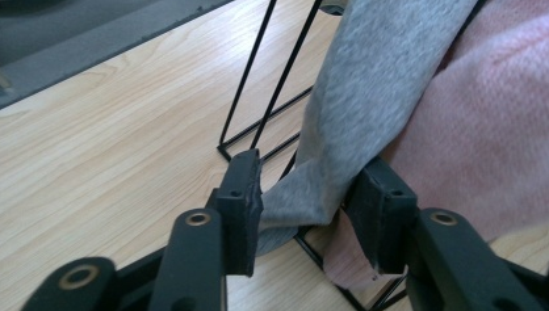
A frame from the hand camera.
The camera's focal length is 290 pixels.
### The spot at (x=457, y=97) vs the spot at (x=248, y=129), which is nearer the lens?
the spot at (x=457, y=97)

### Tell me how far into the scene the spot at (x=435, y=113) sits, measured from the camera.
8.7 centimetres

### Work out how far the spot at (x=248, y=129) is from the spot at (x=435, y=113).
16.8 centimetres

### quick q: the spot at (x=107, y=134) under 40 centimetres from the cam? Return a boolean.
true

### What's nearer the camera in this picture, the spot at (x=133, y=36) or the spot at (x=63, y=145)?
the spot at (x=63, y=145)

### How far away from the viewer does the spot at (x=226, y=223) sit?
7.7 centimetres

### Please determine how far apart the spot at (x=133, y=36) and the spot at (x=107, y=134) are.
117.4 centimetres

